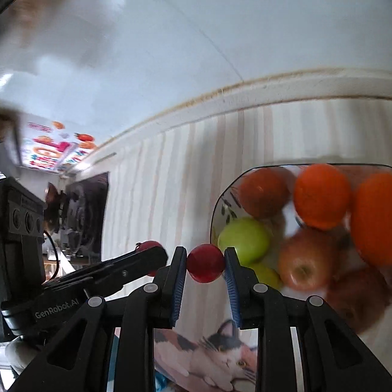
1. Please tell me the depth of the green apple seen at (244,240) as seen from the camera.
approximately 17.6 centimeters
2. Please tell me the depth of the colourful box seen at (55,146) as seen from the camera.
approximately 50.2 centimeters
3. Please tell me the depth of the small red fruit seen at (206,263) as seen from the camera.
approximately 11.1 centimeters
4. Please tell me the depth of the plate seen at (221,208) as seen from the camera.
approximately 23.7 centimeters
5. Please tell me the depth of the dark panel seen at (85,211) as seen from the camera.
approximately 51.0 centimeters
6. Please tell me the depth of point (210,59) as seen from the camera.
approximately 19.1 centimeters
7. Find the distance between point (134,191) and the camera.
approximately 41.4 centimeters
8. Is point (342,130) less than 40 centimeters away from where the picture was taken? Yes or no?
yes
